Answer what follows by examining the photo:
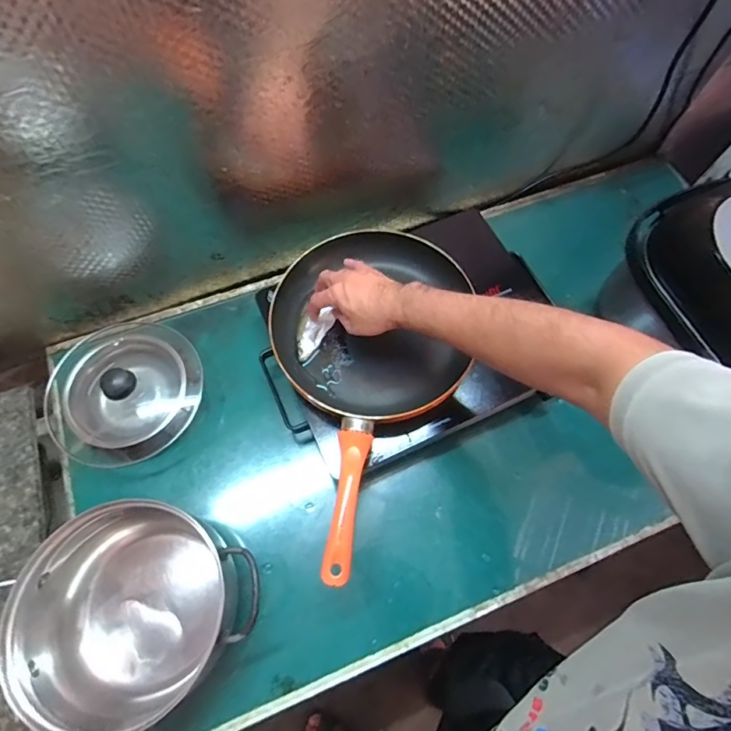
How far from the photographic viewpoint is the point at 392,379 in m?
0.64

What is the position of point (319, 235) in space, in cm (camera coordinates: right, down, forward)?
(-7.7, -21.5, 75.0)

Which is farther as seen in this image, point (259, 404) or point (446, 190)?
point (446, 190)

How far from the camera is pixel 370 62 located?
1.711 ft

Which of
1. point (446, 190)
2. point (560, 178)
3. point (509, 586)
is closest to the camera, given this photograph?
point (509, 586)

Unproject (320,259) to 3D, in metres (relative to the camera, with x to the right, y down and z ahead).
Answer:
(-0.068, -0.161, 0.691)

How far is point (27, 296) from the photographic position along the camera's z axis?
2.088 ft

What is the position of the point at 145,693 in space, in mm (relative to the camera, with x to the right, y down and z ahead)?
(-250, 373, 516)

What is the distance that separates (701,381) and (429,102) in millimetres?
501

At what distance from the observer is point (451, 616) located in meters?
0.59

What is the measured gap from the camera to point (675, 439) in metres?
0.29

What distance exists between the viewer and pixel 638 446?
1.056 ft

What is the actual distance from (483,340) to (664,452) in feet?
0.62

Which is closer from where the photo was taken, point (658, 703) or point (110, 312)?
point (658, 703)

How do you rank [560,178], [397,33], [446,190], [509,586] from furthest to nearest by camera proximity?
[560,178]
[446,190]
[509,586]
[397,33]

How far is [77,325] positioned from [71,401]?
155 millimetres

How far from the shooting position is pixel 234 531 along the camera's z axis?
0.61 m

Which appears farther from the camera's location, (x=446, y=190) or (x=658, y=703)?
(x=446, y=190)

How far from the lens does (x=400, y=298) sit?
529 mm

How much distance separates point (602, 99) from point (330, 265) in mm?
564

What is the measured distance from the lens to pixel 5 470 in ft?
2.19

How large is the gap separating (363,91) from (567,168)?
0.55 m

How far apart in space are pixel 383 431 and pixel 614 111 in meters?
0.72
